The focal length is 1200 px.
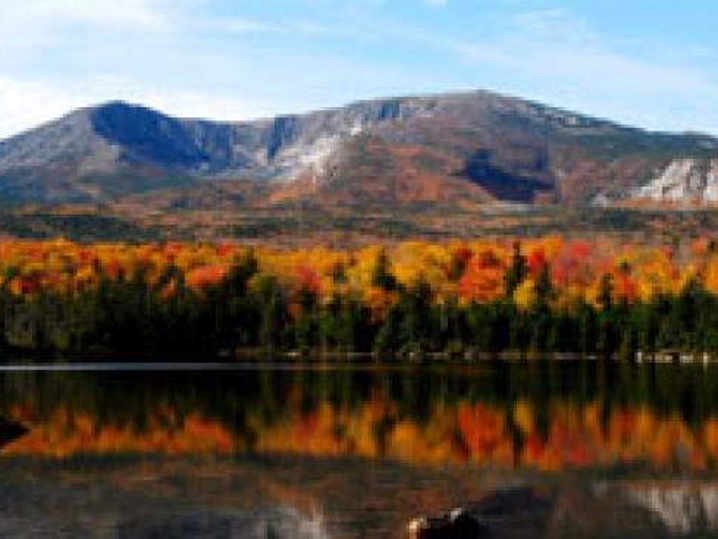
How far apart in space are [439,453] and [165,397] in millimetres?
28688

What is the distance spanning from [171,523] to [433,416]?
101ft

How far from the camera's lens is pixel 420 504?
3110 centimetres

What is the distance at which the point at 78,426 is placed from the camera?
5231 cm

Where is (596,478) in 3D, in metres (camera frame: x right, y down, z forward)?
(7.42, 6.51, 37.39)

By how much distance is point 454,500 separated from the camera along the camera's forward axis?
32.3 m

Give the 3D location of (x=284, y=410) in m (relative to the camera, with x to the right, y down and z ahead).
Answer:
(-3.78, 7.12, 60.39)

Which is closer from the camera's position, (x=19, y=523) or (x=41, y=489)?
(x=19, y=523)

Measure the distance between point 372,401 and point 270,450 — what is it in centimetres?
2196

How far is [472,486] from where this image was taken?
34.9 m

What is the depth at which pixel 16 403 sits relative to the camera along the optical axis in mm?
62870

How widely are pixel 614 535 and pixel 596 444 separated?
19217 millimetres

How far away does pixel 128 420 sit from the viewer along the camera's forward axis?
55.1 meters

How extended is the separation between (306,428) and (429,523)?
89.3ft

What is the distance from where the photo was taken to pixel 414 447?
45.3 metres

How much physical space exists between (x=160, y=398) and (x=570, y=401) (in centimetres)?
2281

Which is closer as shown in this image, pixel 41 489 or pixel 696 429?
pixel 41 489

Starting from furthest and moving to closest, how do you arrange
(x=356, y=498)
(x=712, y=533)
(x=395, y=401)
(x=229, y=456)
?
(x=395, y=401) > (x=229, y=456) > (x=356, y=498) > (x=712, y=533)

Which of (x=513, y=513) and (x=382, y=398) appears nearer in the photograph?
(x=513, y=513)

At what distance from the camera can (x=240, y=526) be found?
27891mm

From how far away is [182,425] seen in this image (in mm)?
53270

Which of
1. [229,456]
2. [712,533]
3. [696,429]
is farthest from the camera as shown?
[696,429]

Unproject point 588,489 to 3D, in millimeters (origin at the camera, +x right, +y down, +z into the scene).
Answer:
(6635, 6381, 34693)
